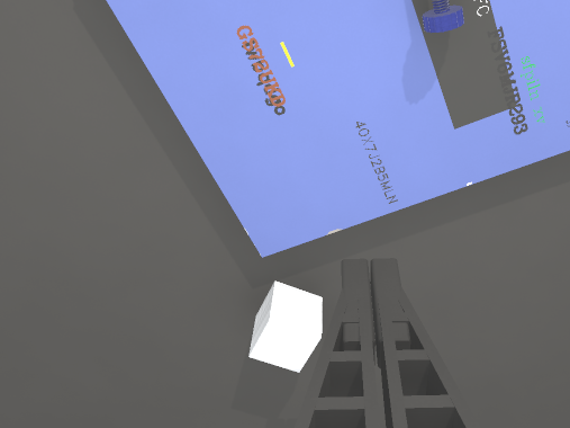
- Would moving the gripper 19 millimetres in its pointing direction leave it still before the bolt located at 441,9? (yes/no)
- Yes
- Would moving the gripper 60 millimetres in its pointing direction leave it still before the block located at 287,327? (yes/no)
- No
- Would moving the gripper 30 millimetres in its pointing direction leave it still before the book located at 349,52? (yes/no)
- Yes
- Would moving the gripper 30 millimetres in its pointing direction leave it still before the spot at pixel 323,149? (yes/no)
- Yes
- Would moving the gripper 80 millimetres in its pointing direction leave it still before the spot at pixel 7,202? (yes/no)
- No
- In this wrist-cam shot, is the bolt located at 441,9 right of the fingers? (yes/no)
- Yes
